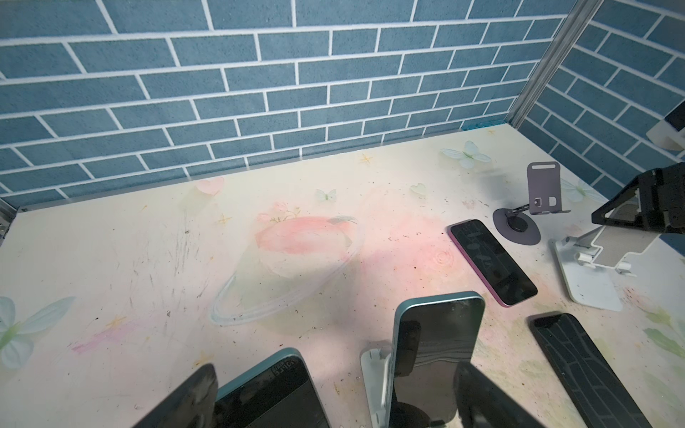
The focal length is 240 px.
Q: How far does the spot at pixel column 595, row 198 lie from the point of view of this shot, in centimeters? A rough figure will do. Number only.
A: 52
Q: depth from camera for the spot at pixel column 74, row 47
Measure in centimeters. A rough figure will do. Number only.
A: 33
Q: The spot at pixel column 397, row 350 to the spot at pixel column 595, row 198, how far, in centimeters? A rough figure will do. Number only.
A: 63
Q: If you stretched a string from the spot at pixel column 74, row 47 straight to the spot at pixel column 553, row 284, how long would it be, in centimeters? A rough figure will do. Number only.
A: 78
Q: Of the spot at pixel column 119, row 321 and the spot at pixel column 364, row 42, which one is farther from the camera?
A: spot at pixel column 364, row 42
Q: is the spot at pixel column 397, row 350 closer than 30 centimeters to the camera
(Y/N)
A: Y
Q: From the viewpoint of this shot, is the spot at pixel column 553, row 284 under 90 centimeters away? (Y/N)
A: Y
